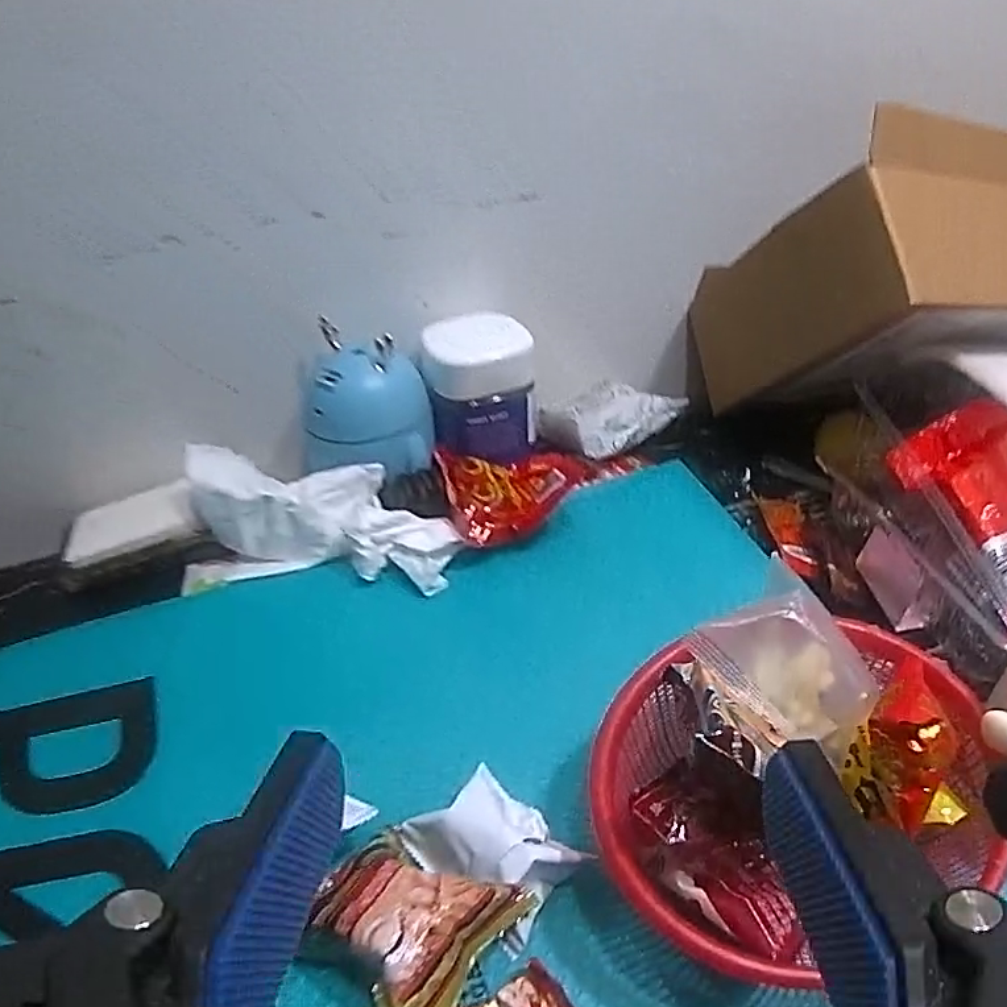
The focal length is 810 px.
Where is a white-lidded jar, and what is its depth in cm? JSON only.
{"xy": [480, 359], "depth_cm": 49.9}
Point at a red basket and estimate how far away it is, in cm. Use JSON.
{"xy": [641, 740], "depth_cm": 33.3}
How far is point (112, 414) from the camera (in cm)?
48.8
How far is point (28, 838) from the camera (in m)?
0.329
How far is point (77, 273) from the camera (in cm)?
42.6
